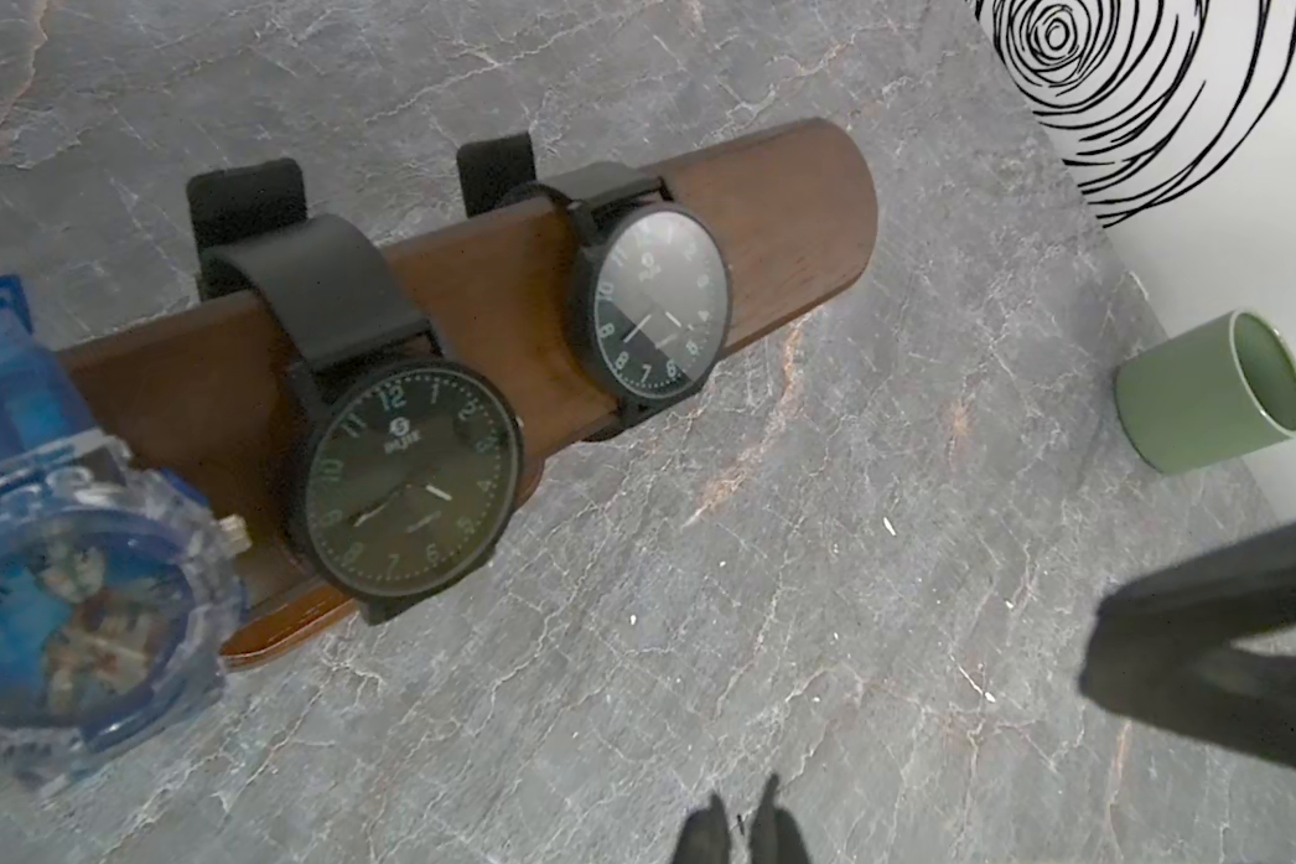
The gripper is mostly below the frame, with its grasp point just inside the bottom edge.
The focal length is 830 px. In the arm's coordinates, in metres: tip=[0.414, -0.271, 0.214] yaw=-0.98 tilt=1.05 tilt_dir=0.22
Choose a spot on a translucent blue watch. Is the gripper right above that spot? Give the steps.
Translucent blue watch: at (53, 606)
Going straight down, the gripper lands at: (737, 845)
Gap right in the image ≈ -0.073 m
Gap up in the image ≈ 0.025 m
Image right, in the arm's axes = (cos(yaw), sin(yaw)) = (cos(-0.98), sin(-0.98)) = (0.557, -0.830)
Image up, in the arm's axes = (-sin(yaw), cos(yaw)) = (0.830, 0.557)
Move = gap right × image right + gap up × image up = -0.073 × (0.557, -0.830) + 0.025 × (0.830, 0.557) = (-0.020, 0.075) m
New position = tip + move = (0.414, -0.271) + (-0.020, 0.075) = (0.394, -0.196) m
Distance to move = √((-0.020)² + 0.075²) = 0.078 m
Lined up (within 0.02 m)? 0.078 ≥ 0.02, so no
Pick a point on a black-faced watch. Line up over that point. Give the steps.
Black-faced watch: at (648, 312)
Going straight down, the gripper lands at: (737, 845)
Gap right in the image ≈ 0.007 m (measured parallel to the ground, though from here the point appears left of the landing spot)
Gap up in the image ≈ 0.092 m
Image right, in the arm's axes = (cos(yaw), sin(yaw)) = (cos(-0.98), sin(-0.98)) = (0.557, -0.830)
Image up, in the arm's axes = (-sin(yaw), cos(yaw)) = (0.830, 0.557)
Move = gap right × image right + gap up × image up = 0.007 × (0.557, -0.830) + 0.092 × (0.830, 0.557) = (0.080, 0.045) m
New position = tip + move = (0.414, -0.271) + (0.080, 0.045) = (0.494, -0.226) m
Distance to move = √(0.080² + 0.045²) = 0.092 m
Lined up to begin with (within 0.02 m)? 0.092 ≥ 0.02, so no
